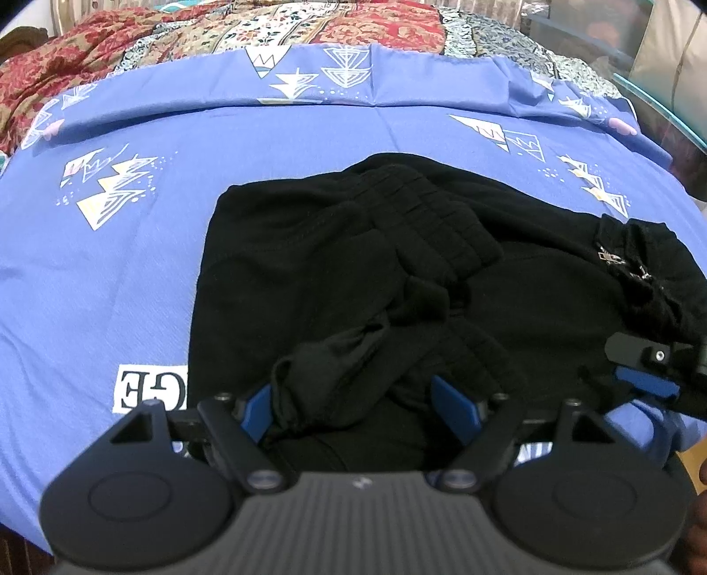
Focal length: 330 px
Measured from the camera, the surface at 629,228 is 24 cm away.
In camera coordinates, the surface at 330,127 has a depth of 36 cm.
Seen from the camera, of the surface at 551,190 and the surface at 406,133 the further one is the surface at 406,133.
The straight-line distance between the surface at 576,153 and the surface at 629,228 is 25 cm.
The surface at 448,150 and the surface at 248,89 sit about 31 cm from each other.
